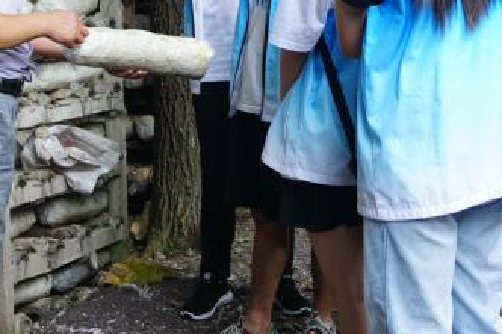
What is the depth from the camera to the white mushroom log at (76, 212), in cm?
564.1
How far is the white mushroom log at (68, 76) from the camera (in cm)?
546.5
